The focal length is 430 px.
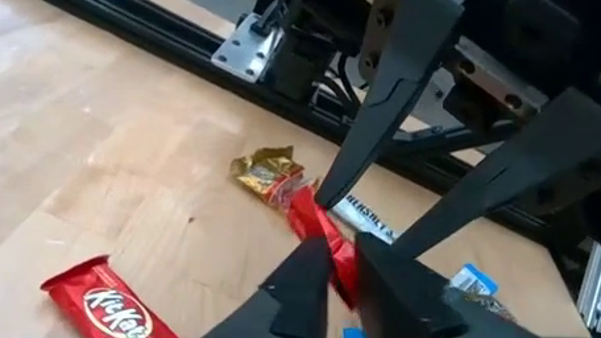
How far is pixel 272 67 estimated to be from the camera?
0.438 m

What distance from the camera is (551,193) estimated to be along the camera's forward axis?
141 millimetres

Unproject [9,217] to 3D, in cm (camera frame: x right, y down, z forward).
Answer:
(-16.0, 2.7, 23.2)

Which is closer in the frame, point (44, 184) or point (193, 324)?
point (193, 324)

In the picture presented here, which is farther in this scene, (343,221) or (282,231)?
(343,221)

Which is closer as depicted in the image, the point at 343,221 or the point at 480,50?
the point at 480,50

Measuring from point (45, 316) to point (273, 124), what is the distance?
0.276 m

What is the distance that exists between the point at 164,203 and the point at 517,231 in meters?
0.405

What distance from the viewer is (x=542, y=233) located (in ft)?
1.628

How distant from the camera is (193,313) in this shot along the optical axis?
23.8 cm

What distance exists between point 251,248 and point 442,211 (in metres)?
0.189

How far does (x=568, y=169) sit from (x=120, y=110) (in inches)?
12.45

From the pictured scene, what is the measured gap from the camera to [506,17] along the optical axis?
13.7cm

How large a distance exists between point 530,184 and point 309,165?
287 mm

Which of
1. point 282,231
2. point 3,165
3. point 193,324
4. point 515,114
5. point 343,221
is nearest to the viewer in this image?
point 515,114

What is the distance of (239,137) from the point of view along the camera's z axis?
1.276 feet

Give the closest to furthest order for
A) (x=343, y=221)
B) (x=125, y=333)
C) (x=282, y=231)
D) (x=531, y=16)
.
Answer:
(x=531, y=16) < (x=125, y=333) < (x=282, y=231) < (x=343, y=221)

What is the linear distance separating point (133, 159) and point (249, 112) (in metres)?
0.147

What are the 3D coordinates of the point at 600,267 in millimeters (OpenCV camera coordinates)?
(307, 101, 431)

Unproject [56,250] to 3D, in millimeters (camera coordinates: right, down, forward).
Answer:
(-134, 44, 230)

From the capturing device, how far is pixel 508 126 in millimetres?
167

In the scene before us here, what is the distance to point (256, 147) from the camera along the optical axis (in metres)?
0.390

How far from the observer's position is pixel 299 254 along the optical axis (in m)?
0.090
